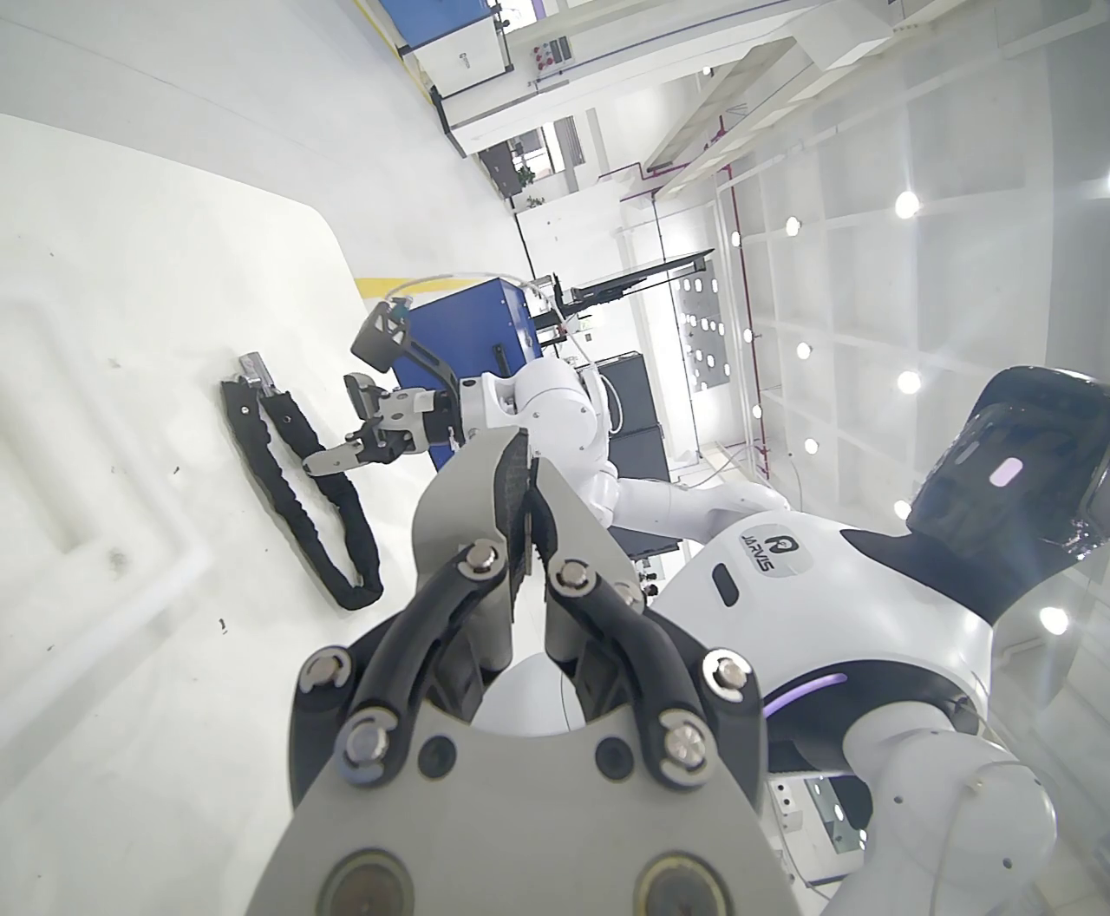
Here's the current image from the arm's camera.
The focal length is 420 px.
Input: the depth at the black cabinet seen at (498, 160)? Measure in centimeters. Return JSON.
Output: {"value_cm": 582.8}
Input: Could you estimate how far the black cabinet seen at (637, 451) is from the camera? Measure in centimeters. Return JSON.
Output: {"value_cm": 408.2}
